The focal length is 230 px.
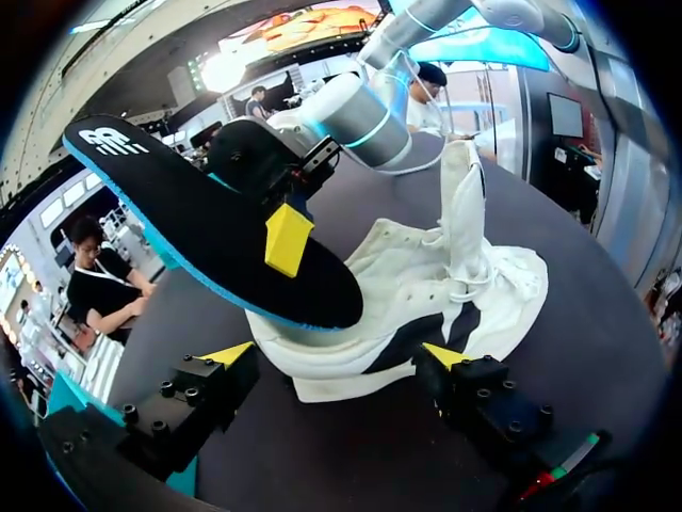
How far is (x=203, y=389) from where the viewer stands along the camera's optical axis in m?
0.054

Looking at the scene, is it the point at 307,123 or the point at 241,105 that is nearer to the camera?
the point at 307,123

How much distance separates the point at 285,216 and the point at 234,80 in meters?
5.327

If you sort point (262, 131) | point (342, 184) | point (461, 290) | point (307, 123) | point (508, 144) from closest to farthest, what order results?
1. point (461, 290)
2. point (262, 131)
3. point (307, 123)
4. point (342, 184)
5. point (508, 144)

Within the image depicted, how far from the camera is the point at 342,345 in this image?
0.136 m

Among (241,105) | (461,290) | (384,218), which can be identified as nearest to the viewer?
(461,290)

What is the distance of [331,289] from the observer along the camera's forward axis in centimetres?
15.0

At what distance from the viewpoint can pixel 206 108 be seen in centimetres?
481.2

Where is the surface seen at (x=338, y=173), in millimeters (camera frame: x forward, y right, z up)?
(646, -2, 265)

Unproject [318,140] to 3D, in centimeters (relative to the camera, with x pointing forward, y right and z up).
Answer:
(26.0, -2.7, 15.6)

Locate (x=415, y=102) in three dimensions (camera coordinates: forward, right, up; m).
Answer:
(1.122, 0.485, 1.010)

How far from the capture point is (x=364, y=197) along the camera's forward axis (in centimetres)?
47.3

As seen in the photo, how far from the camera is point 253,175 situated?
184 mm

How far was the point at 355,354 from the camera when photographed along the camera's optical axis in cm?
13.3

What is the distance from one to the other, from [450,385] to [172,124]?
852.4 cm

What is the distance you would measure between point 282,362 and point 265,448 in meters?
0.113

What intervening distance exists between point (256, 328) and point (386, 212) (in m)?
0.323

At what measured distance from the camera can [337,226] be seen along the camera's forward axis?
40.9cm

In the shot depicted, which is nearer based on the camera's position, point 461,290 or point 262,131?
point 461,290

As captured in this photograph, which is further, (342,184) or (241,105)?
(241,105)

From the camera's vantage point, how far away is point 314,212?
0.479 meters

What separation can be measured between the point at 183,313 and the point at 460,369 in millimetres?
434

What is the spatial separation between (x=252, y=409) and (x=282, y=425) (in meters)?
0.042
